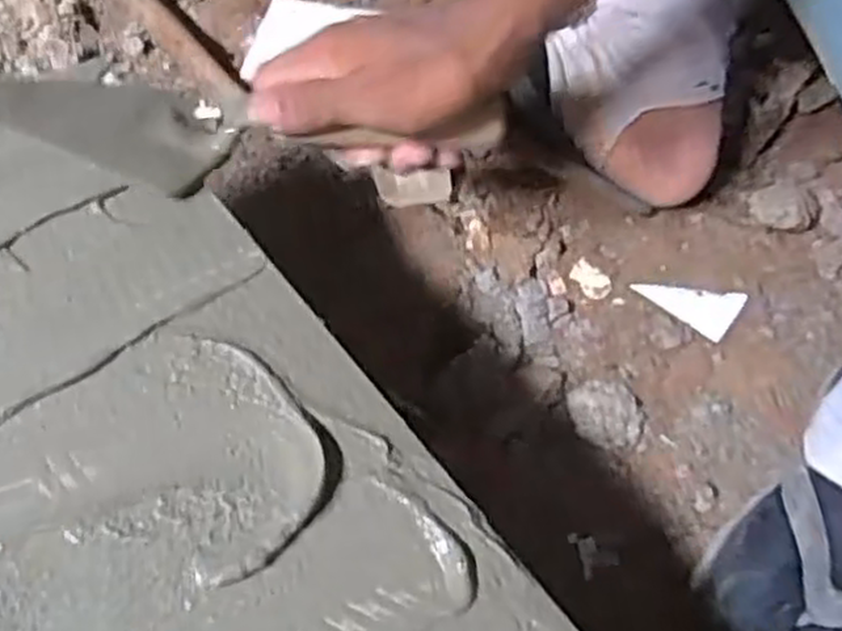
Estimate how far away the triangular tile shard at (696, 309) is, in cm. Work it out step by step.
Edge pixels: (629, 286), (748, 298)
Actual size: about 8.2 cm
Apparent size = sqrt((748 - 629)^2 + (298 - 286)^2) = 120 px
Focal length: about 870 px
Distance from the camera = focal length * actual size / apparent size = 870 * 8.2 / 120 = 59.4 cm
